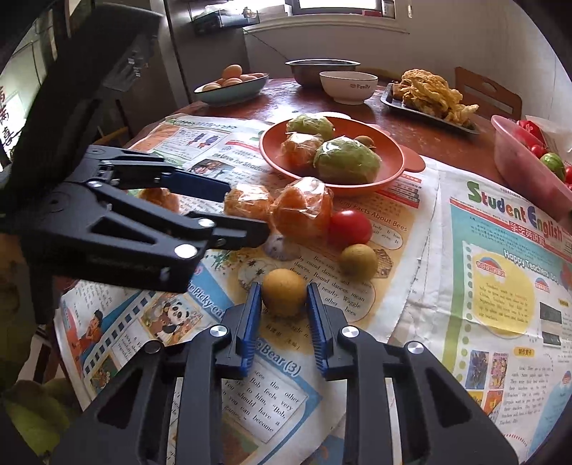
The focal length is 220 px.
Question: Would you mind estimating how wide the small tan round fruit near [282, 286] is? Reply in plain English.
Answer: roughly 2.4 cm

Question: Compute the depth of the small tan round fruit near [282, 286] in camera coordinates. Reply in plain English.
Answer: 11.2 cm.

Question: What distance is the red tomato near [350, 226] from the camera at? Reply in plain English.
Answer: It's about 13.2 cm away.

Question: Work out how far the orange plate is from the camera's viewpoint. Reply in plain English.
Answer: 17.9 cm, roughly.

